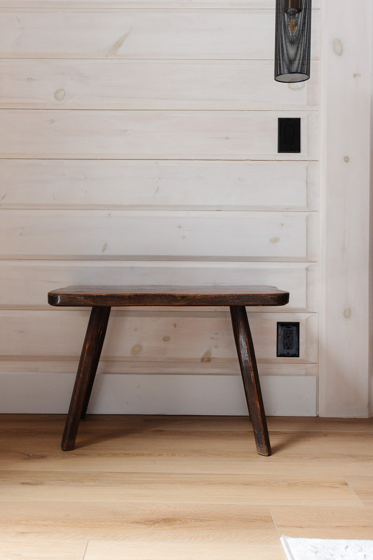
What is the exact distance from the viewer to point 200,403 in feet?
5.91

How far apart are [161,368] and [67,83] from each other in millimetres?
1086

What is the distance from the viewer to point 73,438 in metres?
1.47

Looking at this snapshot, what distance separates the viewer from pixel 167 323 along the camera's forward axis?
5.88 feet

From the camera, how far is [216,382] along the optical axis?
5.89 ft

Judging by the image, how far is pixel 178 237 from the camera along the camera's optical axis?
1.77 meters

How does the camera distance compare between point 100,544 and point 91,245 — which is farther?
point 91,245

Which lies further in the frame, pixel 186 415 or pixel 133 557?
pixel 186 415

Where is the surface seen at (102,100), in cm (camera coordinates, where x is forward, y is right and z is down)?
(173, -30, -65)

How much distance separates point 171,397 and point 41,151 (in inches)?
39.5

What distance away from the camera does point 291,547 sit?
1010mm

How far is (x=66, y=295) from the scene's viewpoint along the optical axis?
1393 mm

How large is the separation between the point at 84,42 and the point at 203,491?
1509 millimetres

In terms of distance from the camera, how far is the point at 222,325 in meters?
1.79

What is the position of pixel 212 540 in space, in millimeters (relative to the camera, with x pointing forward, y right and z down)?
(1047, 53, 535)

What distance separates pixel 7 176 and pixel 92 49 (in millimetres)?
551

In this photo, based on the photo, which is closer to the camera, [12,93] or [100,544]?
[100,544]

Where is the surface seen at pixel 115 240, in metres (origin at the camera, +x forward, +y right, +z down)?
(1.77, -0.26, -0.14)

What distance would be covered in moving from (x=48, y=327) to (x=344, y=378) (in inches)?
42.7

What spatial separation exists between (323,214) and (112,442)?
3.47ft

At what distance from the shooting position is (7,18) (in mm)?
1702
